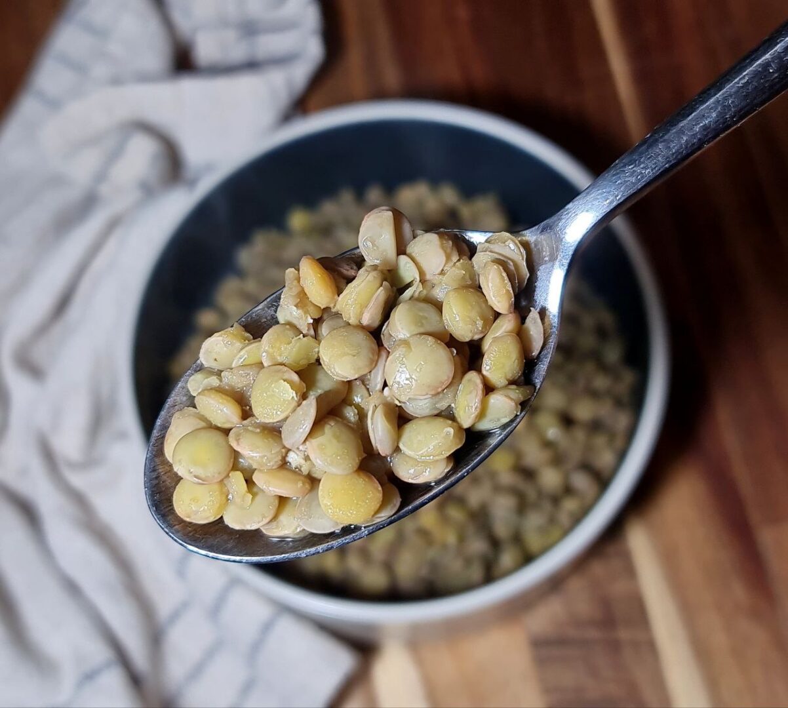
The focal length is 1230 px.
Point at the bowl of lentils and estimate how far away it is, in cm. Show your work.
Location: (562, 415)
Opposite edges: (287, 128), (566, 566)
Apparent size = √((566 − 287)² + (566 − 128)²) = 519 px
Real size ≈ 14.4 cm
Distance = focal length × real size / apparent size = 1230 × 14.4 / 519 = 34.1 cm
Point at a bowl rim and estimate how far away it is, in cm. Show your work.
Location: (642, 426)
Opposite edges: (437, 103), (488, 603)
Apparent size = √((488 − 437)² + (603 − 103)²) = 503 px
Real size ≈ 12.4 cm
Distance = focal length × real size / apparent size = 1230 × 12.4 / 503 = 30.3 cm
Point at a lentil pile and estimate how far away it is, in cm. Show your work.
Location: (514, 474)
Opposite edges: (305, 210), (549, 547)
Apparent size = √((549 − 305)² + (547 − 210)²) = 416 px
Real size ≈ 11.5 cm
Distance = focal length × real size / apparent size = 1230 × 11.5 / 416 = 34.0 cm
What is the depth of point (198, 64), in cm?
38.5
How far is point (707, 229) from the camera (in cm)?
35.1
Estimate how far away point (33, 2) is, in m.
0.396
